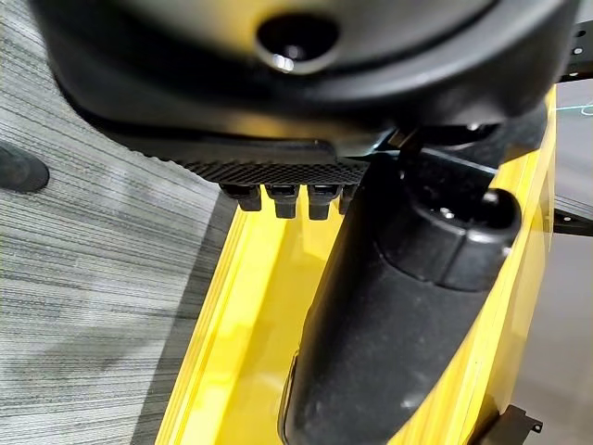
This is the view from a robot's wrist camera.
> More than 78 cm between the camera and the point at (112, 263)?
no
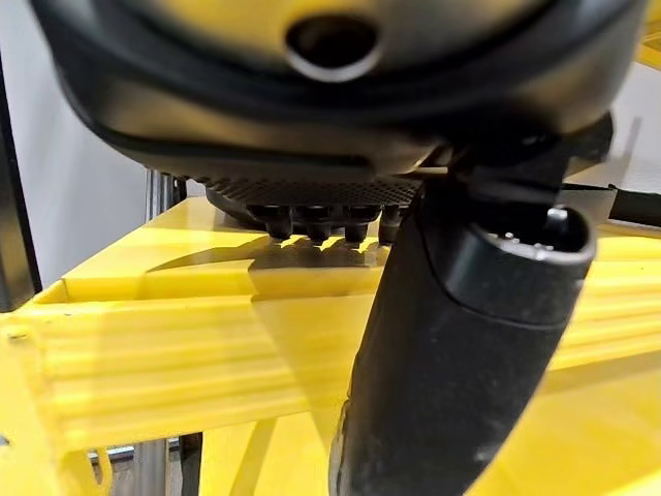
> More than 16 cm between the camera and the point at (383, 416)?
no
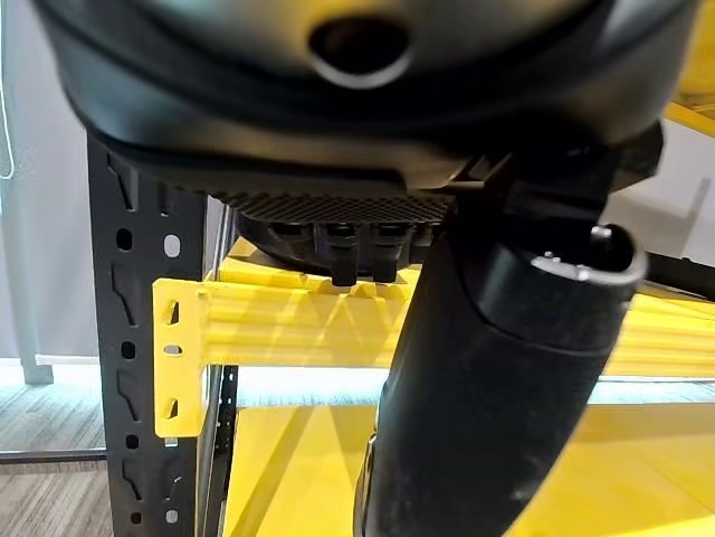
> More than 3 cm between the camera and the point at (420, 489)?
yes
